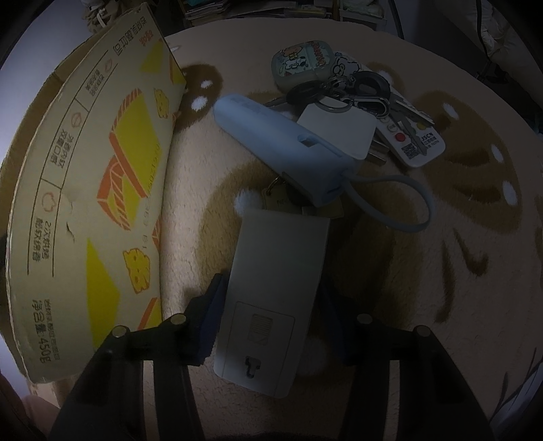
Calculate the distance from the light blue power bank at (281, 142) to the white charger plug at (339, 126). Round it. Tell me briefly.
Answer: 5 cm or so.
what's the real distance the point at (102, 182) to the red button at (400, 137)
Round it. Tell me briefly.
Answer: Just about 19 cm.
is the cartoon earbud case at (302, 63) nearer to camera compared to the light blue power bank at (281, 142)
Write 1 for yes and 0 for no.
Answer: 0
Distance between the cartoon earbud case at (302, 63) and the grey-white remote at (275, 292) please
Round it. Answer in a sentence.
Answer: They're about 17 cm apart.
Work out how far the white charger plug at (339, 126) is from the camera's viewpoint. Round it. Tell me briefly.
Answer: 12 cm or so.
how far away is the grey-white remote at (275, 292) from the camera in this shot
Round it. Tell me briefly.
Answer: Approximately 10 cm.
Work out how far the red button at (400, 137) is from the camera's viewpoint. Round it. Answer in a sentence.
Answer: I'd estimate 12 cm.
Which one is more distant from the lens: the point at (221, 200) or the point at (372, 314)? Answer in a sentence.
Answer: That would be the point at (221, 200).
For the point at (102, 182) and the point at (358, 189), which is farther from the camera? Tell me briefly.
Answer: The point at (358, 189), I'd say.
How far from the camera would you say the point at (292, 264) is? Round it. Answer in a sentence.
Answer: The point at (292, 264) sits about 10 cm away.
